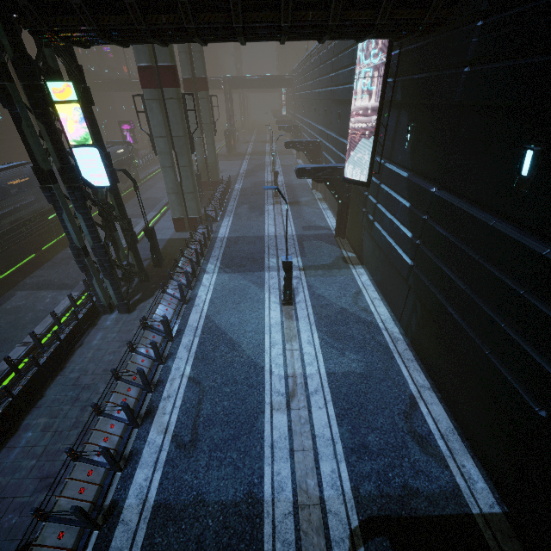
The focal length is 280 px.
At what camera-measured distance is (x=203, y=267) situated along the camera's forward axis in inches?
656

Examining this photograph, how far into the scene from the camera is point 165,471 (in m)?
7.54

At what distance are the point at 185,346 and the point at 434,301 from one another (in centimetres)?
944

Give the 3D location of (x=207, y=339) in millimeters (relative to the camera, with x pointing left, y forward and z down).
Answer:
(2856, 11641, 2710)

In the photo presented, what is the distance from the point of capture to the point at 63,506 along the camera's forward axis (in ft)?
21.0

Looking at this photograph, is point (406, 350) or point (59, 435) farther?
point (406, 350)

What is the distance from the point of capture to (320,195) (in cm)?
2844

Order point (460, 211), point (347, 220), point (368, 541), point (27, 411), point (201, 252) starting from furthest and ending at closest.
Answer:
1. point (347, 220)
2. point (201, 252)
3. point (27, 411)
4. point (460, 211)
5. point (368, 541)

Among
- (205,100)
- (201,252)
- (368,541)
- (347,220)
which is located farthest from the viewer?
(205,100)

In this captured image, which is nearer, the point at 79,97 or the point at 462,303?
the point at 462,303

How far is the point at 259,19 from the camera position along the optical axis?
7.60 m

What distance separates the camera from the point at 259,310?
13172 mm

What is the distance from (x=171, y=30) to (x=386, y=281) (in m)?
12.4

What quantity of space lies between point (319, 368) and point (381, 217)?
7.63 meters

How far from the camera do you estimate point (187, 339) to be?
1166 centimetres

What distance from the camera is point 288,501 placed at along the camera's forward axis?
22.8 feet

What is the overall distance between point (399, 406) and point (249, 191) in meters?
25.9

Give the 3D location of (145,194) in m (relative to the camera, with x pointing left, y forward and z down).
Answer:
(15.99, 33.78, -9.98)

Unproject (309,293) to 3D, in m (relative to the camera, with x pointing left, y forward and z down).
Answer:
(-1.76, 14.25, 0.91)

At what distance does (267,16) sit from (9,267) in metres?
20.2

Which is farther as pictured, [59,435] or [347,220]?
[347,220]

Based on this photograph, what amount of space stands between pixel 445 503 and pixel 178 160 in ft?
67.6

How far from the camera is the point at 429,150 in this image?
372 inches
